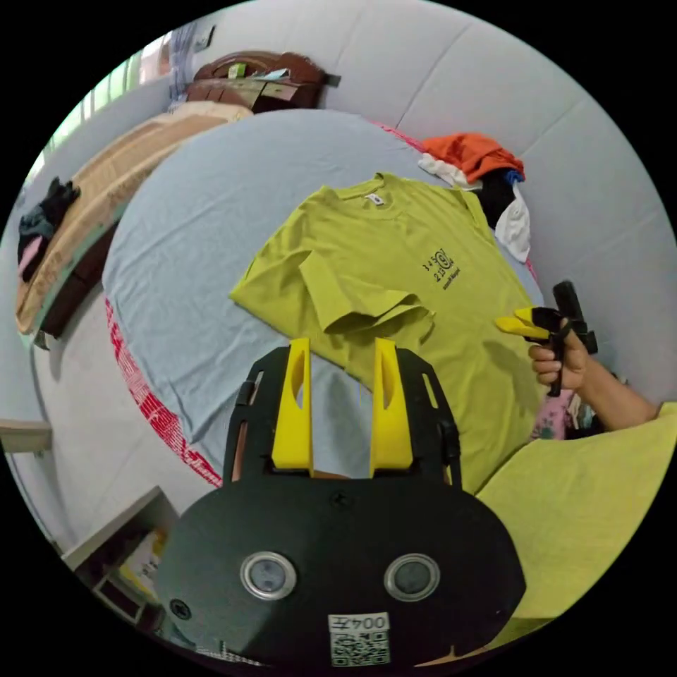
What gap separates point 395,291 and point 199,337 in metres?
0.26

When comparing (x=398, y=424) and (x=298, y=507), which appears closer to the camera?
(x=298, y=507)

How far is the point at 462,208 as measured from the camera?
437 mm

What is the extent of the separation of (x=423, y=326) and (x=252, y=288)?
9.64 inches

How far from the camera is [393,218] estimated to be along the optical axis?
333mm

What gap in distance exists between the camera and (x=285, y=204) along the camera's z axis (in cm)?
27.8

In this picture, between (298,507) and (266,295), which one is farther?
(266,295)

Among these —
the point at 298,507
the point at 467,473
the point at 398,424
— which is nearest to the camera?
the point at 298,507

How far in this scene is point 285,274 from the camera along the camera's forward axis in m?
0.24

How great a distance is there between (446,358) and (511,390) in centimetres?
22.9

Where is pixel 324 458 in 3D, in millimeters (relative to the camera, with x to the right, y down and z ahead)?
(-20, 133, 213)

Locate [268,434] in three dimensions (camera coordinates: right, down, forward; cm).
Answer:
(-2.8, 3.3, 6.8)

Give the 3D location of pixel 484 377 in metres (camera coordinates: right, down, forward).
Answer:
(0.267, 0.059, 0.313)

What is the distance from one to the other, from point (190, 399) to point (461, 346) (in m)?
0.40

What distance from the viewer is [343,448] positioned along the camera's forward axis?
22.2cm

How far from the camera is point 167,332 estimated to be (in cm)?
19.0

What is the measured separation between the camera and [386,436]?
69mm

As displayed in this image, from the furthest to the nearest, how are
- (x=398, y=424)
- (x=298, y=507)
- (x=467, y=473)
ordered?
(x=467, y=473) → (x=398, y=424) → (x=298, y=507)

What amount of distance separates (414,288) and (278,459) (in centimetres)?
31.1

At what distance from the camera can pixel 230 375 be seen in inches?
8.05

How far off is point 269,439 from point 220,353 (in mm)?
181

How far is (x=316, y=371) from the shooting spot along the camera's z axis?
0.771ft
